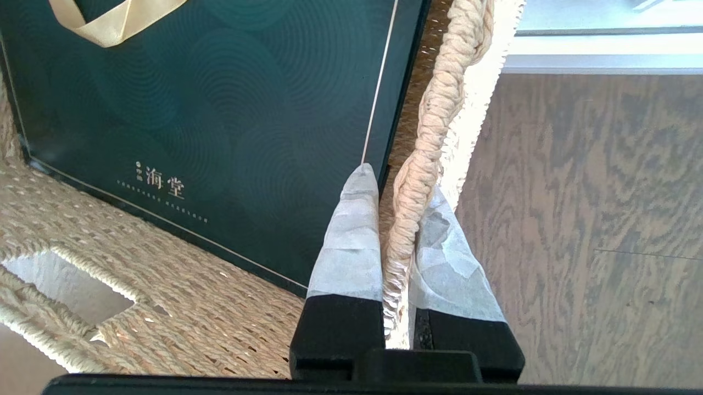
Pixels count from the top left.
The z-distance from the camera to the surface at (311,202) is 0.185m.
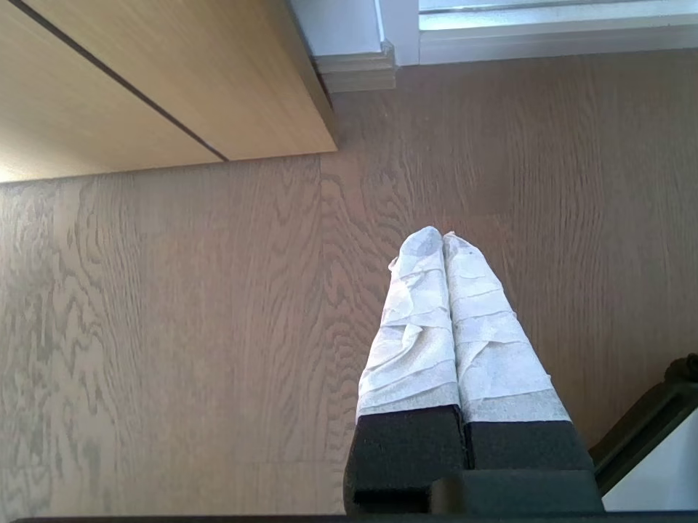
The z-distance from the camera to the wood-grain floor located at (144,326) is 0.713m.
